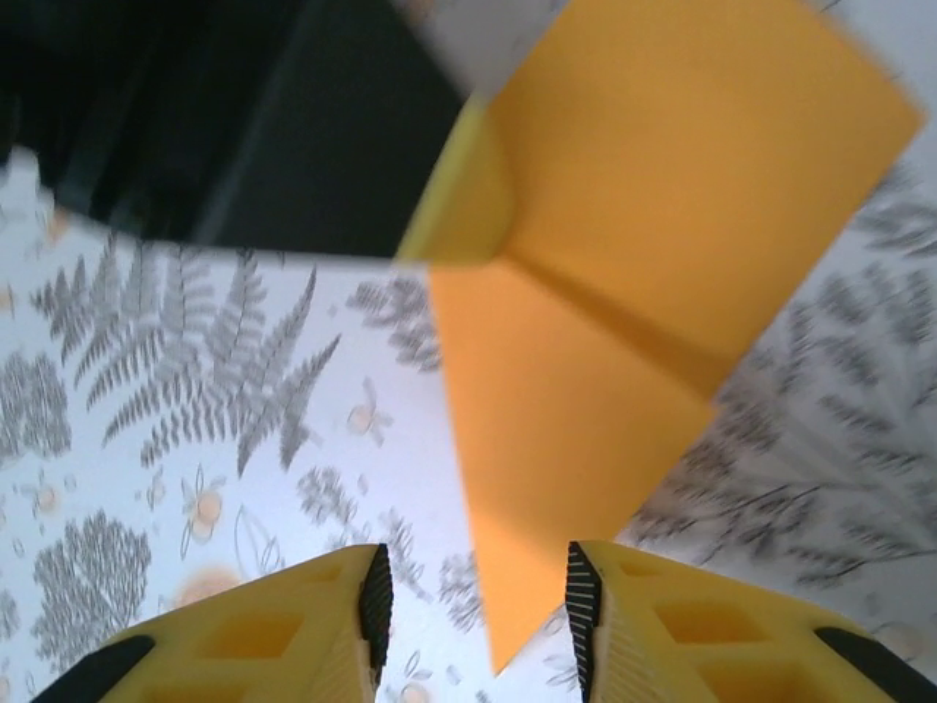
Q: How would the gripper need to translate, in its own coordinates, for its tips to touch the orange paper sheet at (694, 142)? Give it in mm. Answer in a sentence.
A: It needs 66 mm right, 56 mm up and 111 mm forward.
